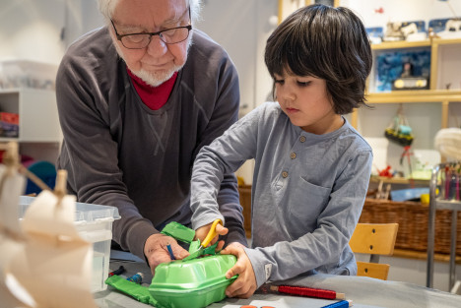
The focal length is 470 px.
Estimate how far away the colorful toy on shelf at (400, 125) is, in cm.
295.7
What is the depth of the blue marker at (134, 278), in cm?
81.2
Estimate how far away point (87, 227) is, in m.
0.75
